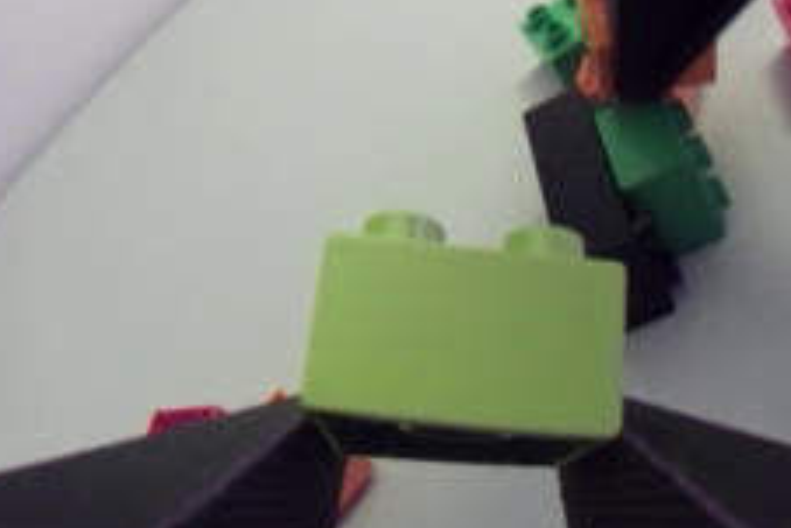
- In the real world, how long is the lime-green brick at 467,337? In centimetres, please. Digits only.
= 3.3
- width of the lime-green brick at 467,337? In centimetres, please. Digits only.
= 1.9
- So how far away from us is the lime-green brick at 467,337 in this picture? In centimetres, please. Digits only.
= 8.1
